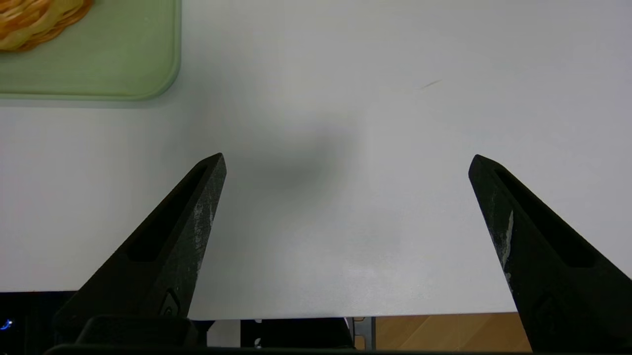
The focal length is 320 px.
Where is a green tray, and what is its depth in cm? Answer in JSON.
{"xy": [110, 60], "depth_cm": 24.5}
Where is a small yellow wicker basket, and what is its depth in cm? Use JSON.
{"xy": [33, 18], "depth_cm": 20.4}
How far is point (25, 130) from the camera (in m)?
0.24
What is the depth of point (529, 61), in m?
0.27
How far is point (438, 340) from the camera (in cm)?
106.9
